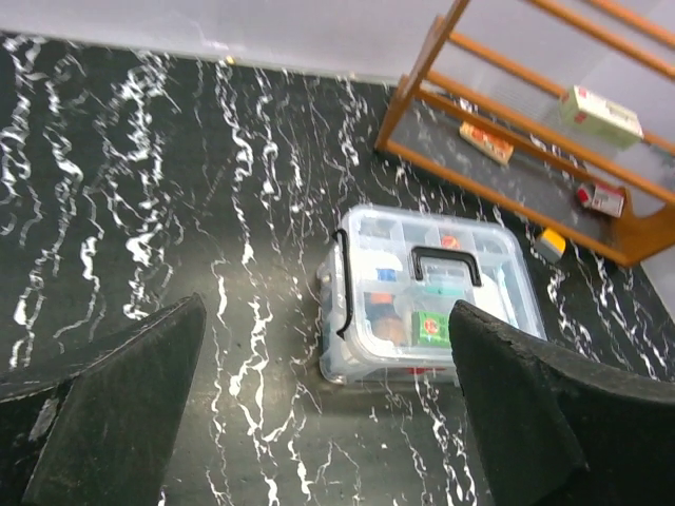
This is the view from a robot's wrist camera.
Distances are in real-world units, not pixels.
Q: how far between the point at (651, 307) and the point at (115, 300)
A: Approx. 32.6 inches.
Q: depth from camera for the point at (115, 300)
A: Approx. 17.4 inches.
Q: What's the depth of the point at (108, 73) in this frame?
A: Approx. 23.0 inches.
